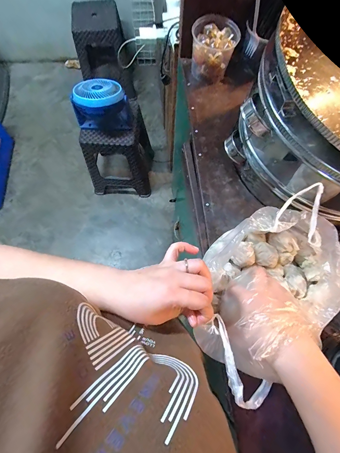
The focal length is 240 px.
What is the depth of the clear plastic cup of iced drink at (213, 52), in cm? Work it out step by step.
Edges: (215, 14), (215, 82)
Physical size ≈ 17.6 cm
Apparent size = 82 - 14 = 68 px
Distance = focal length * physical size / apparent size = 240 * 17.6 / 68 = 62.1 cm
